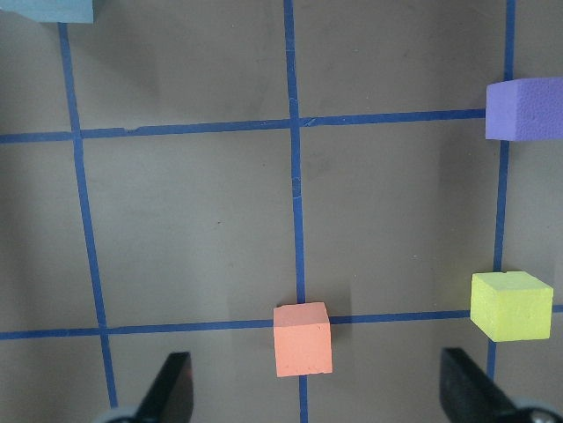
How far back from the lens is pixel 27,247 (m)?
Close to 0.476 meters.
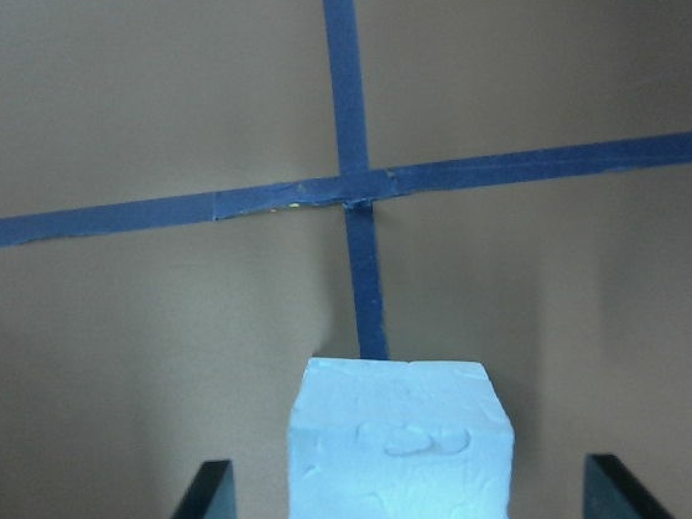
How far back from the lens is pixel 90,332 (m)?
Close to 0.209 meters.
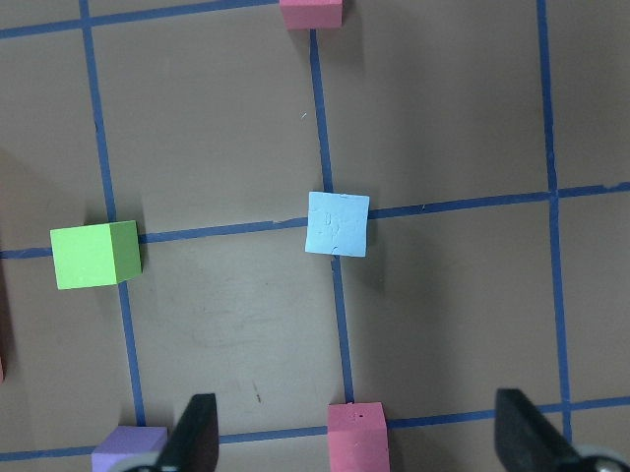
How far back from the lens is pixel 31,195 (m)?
Close to 0.499 meters.
